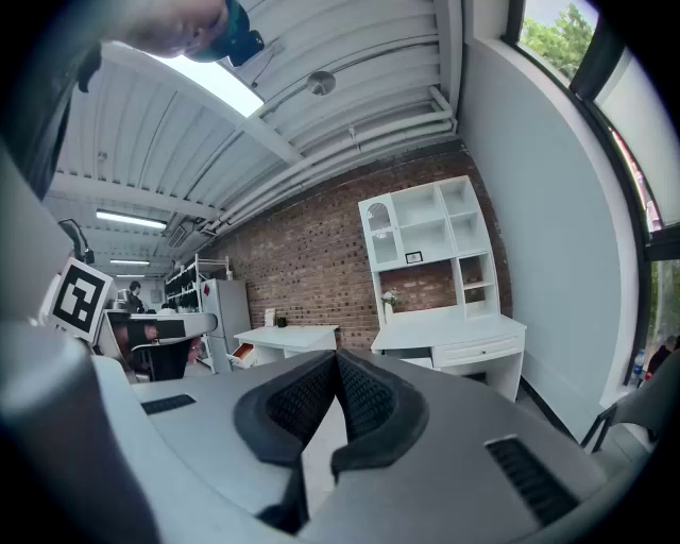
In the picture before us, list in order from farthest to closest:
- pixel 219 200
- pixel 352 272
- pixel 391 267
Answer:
pixel 219 200, pixel 352 272, pixel 391 267

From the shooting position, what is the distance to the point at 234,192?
84.29 inches

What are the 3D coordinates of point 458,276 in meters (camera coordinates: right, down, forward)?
(0.939, 0.061, 1.100)

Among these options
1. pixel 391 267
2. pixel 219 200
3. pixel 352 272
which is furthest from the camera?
pixel 219 200

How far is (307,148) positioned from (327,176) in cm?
44.4

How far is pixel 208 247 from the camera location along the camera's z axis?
3026mm

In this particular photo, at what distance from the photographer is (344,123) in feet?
4.603

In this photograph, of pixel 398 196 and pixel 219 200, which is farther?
pixel 219 200

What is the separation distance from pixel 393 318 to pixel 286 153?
2.084 metres

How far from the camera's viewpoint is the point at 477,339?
716mm

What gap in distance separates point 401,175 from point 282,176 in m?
1.319

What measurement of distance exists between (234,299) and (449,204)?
113.72 inches

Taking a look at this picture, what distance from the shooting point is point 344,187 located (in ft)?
5.834

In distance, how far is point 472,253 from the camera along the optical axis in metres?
1.018

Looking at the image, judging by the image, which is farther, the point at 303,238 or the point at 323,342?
the point at 303,238

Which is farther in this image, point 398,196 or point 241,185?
point 241,185

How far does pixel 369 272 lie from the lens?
164.7 cm

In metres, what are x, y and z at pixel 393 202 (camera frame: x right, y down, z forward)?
(0.504, -0.623, 1.393)

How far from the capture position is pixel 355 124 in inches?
55.86

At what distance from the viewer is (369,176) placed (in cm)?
166.5

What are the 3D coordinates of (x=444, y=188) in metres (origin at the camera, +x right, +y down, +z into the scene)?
(0.919, -0.706, 1.173)

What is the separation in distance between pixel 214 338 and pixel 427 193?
10.393 ft

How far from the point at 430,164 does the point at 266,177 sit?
2126 millimetres
